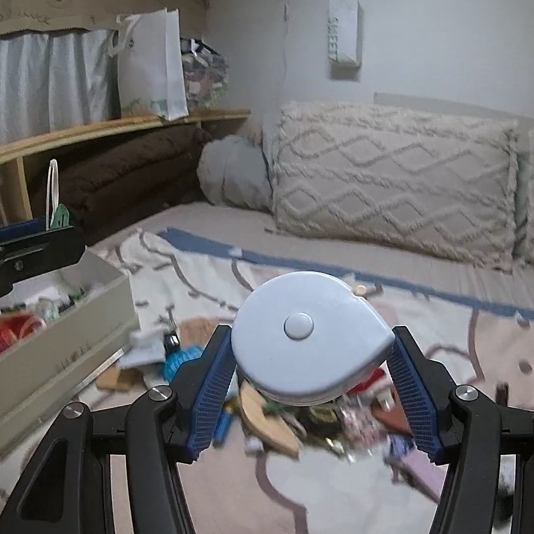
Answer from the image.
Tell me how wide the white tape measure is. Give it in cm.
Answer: Around 4.7cm, I'd say.
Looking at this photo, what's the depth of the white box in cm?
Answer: The white box sits about 28.2cm away.
